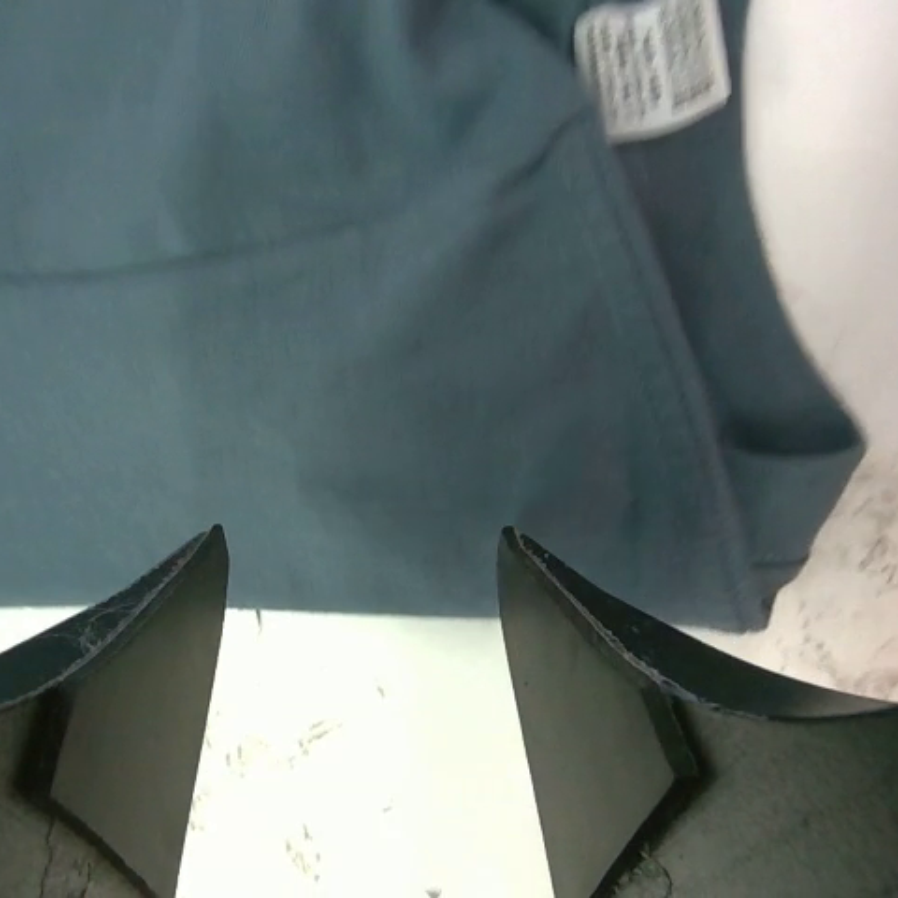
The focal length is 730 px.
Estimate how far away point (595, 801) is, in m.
0.087
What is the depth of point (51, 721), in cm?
6.8
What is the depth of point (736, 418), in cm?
16.3
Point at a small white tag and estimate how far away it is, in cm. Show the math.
Location: (648, 57)
Edge pixels: (586, 77), (725, 57)
Span in the image = sqrt((725 - 586)^2 + (77 - 57)^2) = 140 px
Physical span ≈ 2.8 cm
Distance = focal length * physical span / span in the image = 730 * 2.8 / 140 = 14.6 cm
